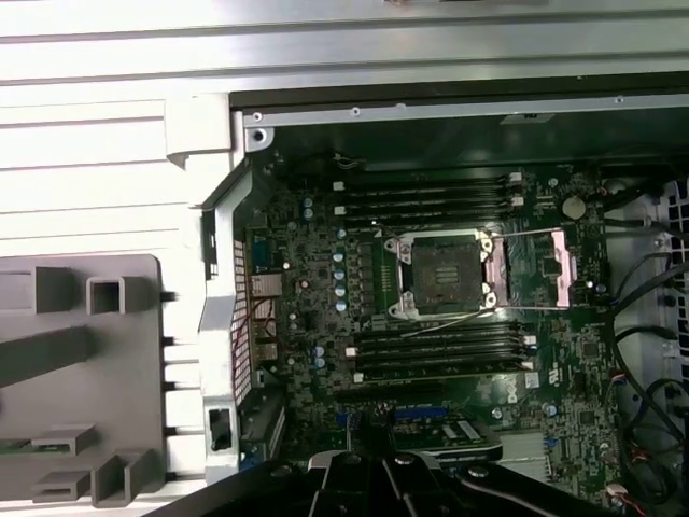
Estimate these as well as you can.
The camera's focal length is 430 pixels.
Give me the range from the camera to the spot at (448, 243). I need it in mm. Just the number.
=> 364
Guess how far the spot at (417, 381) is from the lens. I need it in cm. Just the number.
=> 36.2
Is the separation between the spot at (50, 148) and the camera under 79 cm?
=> yes
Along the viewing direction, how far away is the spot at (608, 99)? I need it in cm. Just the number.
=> 21.9
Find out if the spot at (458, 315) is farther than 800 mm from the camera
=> no
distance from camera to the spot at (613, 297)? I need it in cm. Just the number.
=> 35.6
